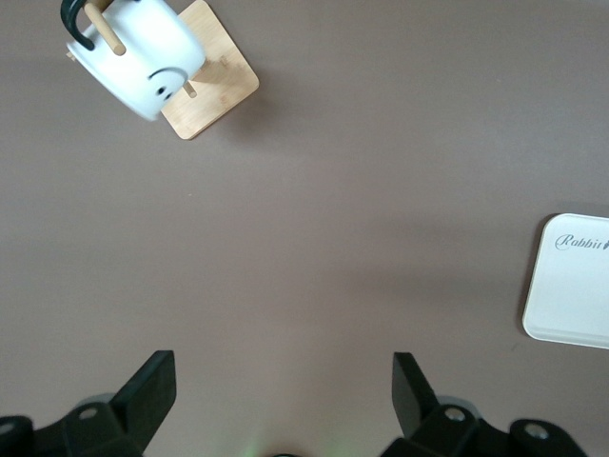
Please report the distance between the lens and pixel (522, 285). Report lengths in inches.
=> 24.6 in
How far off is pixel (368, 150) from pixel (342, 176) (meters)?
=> 0.060 m
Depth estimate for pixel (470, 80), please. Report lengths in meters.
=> 0.579 m
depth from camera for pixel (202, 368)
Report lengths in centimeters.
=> 68.3 cm
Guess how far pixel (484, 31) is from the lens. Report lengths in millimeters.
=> 566 mm
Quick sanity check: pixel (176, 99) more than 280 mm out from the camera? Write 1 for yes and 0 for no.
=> 1
